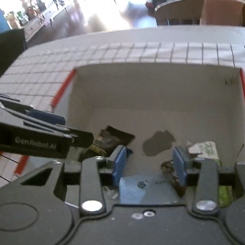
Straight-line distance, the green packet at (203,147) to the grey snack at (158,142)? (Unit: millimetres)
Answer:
79 millimetres
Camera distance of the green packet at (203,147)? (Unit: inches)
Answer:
11.0 inches
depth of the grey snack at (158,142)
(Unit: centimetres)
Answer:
32.1 centimetres
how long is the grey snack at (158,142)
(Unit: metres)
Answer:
0.056 metres
